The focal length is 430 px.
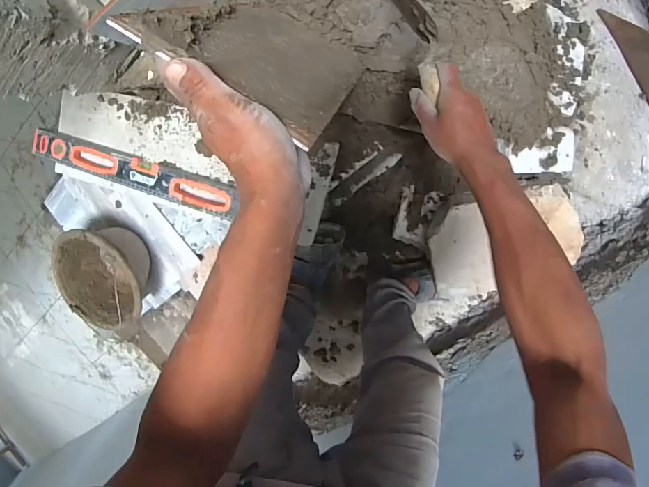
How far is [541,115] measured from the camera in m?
0.646

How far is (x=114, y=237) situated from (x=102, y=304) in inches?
7.88

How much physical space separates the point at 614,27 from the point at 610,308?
623mm

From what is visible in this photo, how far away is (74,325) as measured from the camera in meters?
2.897

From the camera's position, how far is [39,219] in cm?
274.9

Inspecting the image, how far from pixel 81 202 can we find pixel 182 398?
0.965m

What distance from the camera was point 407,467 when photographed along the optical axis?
1.791ft

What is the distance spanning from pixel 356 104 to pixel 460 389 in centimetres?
64.5

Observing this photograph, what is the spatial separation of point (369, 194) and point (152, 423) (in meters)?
0.762

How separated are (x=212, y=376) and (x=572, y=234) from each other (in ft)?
2.602

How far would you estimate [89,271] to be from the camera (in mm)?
1022

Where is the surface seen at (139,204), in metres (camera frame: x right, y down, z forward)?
(-0.465, -0.093, 1.007)

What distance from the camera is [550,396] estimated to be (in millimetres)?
300

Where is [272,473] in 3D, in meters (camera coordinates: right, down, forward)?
(-0.066, 0.302, 0.501)

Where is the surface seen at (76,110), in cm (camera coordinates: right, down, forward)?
(-53.4, -27.9, 77.8)

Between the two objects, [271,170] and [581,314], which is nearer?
[271,170]

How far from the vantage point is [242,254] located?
0.920 feet

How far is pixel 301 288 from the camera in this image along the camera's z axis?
1.056 meters

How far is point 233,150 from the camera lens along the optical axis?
260 mm
